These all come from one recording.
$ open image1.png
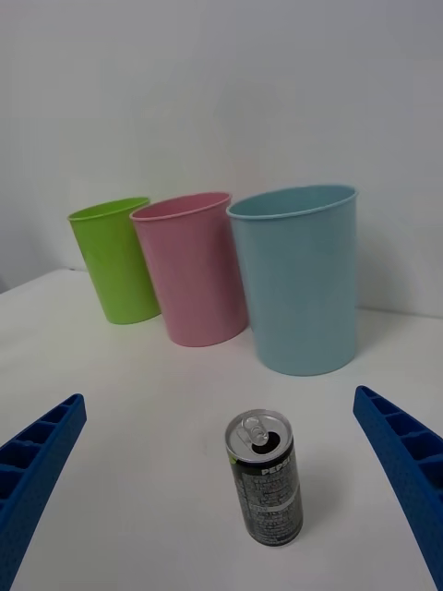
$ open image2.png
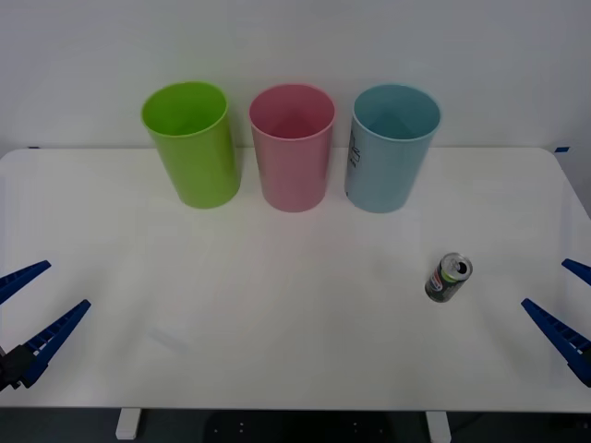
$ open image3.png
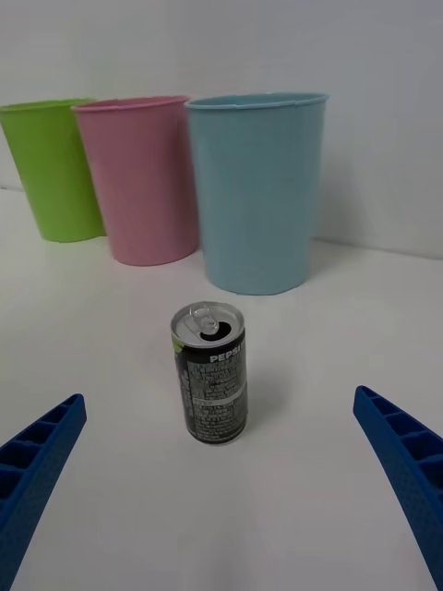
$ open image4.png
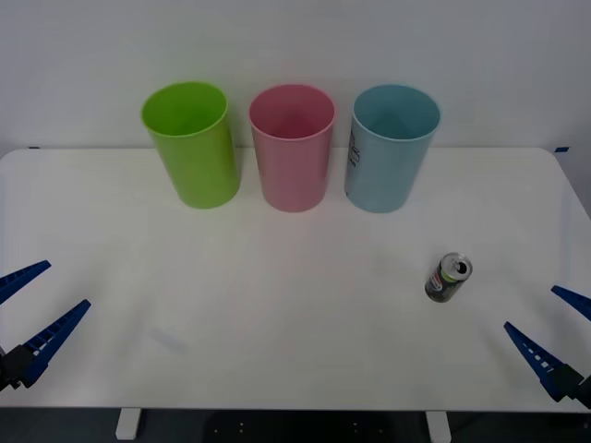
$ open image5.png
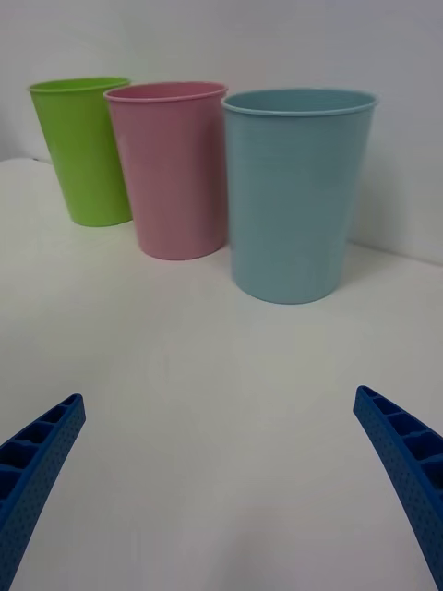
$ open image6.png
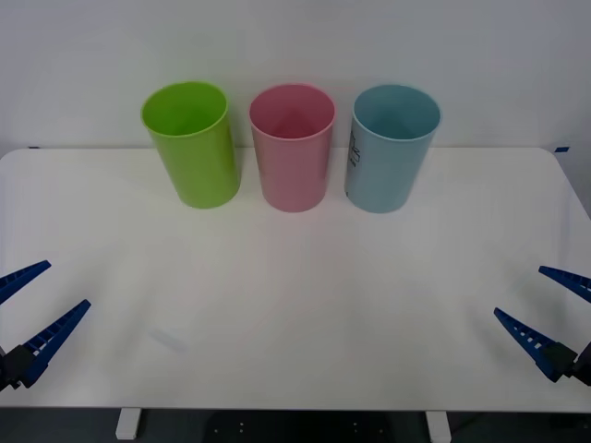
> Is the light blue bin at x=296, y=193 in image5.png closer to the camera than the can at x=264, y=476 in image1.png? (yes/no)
no
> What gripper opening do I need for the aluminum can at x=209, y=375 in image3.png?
4.9cm
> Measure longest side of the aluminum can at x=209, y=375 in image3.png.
11.3cm
